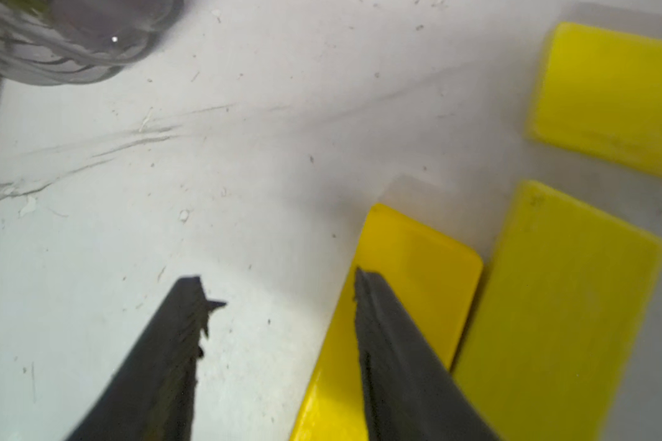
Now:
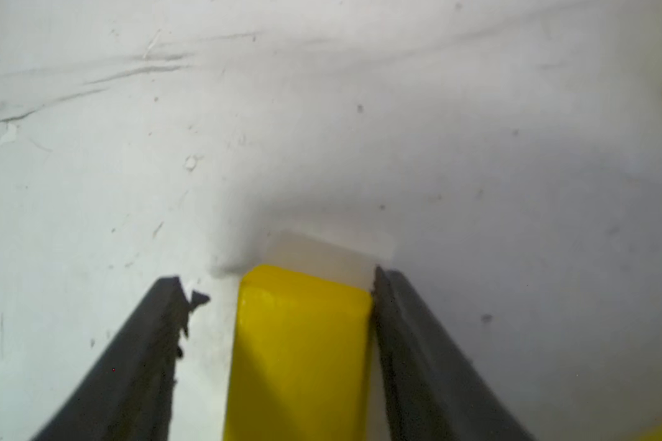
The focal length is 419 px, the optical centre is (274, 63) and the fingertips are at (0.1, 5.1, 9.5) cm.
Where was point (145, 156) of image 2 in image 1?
[147, 213]
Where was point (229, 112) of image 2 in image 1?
[212, 170]
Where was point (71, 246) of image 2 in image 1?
[89, 296]
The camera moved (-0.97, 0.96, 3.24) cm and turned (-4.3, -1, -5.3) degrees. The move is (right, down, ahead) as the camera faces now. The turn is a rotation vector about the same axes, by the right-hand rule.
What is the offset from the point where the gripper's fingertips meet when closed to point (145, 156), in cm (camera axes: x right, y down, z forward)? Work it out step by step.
Match in image 1: (147, 213)
Lens distortion: small, but non-square pixels can throw off triangulation
Depth by eye ≈ 12.9 cm
Right of the camera ≈ -4.0 cm
Down from the camera ≈ 2.7 cm
Offset = (right, down, depth) - fingertips = (-4.0, 2.7, 12.9) - (0.1, 5.1, 9.5) = (-4.1, -2.4, 3.4) cm
Between the fingers? no
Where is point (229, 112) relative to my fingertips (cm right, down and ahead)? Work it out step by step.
Match in image 1: (212, 170)
Lens distortion: small, but non-square pixels can throw off triangulation
Depth by eye ≈ 12.1 cm
Right of the camera = (x - centre x) * depth / focal length = (229 - 274) * 12.1 / 419 = -1.3 cm
Down from the camera = (y - centre y) * depth / focal length = (112 - 63) * 12.1 / 419 = 1.4 cm
Offset = (right, down, depth) - fingertips = (-1.3, 1.4, 12.1) - (0.1, 5.1, 9.5) = (-1.4, -3.7, 2.6) cm
Between the fingers? no
